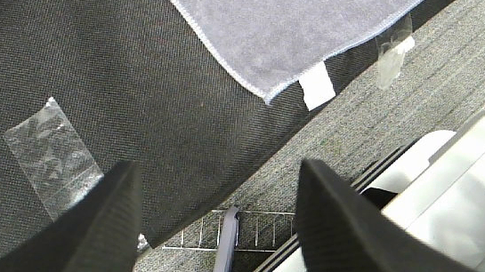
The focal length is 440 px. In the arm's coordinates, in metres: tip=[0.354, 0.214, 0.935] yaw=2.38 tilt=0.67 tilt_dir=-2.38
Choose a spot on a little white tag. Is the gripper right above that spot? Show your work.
Little white tag: pixel (319, 86)
Spot straight below the gripper: (198, 206)
Gap right in the picture ≈ 0.093 m
Gap up in the picture ≈ 0.093 m
Picture right, in the arm's axes = (cos(yaw), sin(yaw)) = (cos(2.38), sin(2.38)) = (-0.724, 0.690)
Picture up, in the arm's axes = (-sin(yaw), cos(yaw)) = (-0.690, -0.724)
Move = gap right × picture right + gap up × picture up = 0.093 × (-0.724, 0.690) + 0.093 × (-0.690, -0.724) = (-0.132, -0.003) m
Target = tip + move = (0.354, 0.214) + (-0.132, -0.003) = (0.222, 0.211) m
Distance to move = √((-0.132)² + (-0.003)²) = 0.132 m
Lined up (within 0.02 m)? 0.132 ≥ 0.02, so no
